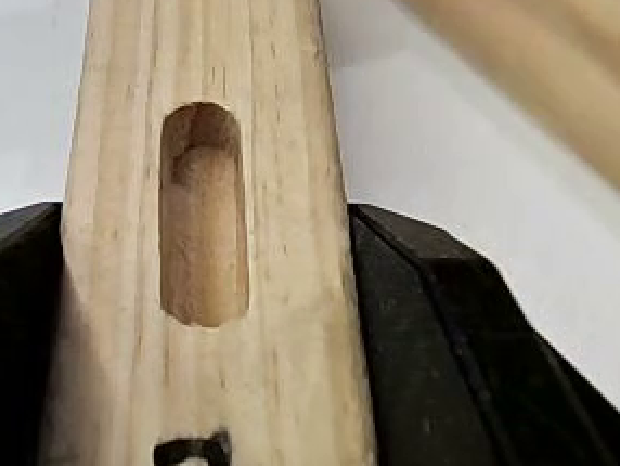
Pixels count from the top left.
1. Distance from the spot at <250, 133> to the spot at <298, 358>?
[1] 2.1 centimeters
[2] 3.4 centimeters
2
2. Measure the straight-line distance from the spot at <573, 202> to the spot at <484, 350>.
[1] 4.5 centimeters
[2] 9.0 centimeters
2
3. What depth does the camera see the spot at <250, 133> at?
[1] 14.4 centimeters
[2] 9.5 centimeters
2
4. Is the spot at <484, 350> nearer to the camera than the spot at <510, 14>, or the other way round?
[1] the spot at <484, 350>
[2] the spot at <510, 14>
1
5. am i right that the spot at <85, 321> is further from camera than the spot at <573, 202>
[1] Yes
[2] No
2
6. What distance separates the spot at <85, 321> from the spot at <399, 16>?
[1] 12.4 centimeters
[2] 7.4 centimeters
1
